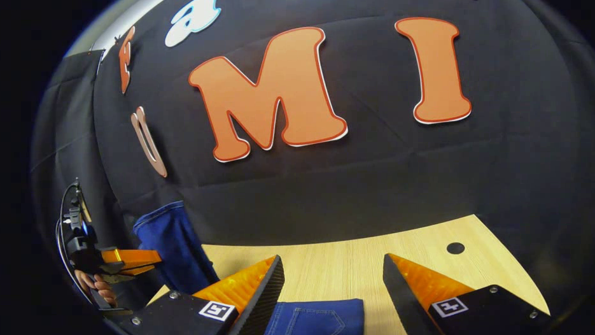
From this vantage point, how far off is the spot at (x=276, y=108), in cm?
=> Approximately 42.7 centimetres.
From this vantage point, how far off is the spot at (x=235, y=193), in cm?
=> Approximately 57.1 centimetres.
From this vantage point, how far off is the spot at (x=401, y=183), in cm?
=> Approximately 46.4 centimetres.
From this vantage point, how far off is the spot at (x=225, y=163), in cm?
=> Approximately 52.7 centimetres.
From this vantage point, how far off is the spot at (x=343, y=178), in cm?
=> Approximately 48.2 centimetres.
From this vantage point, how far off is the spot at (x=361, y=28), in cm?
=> Approximately 31.6 centimetres.
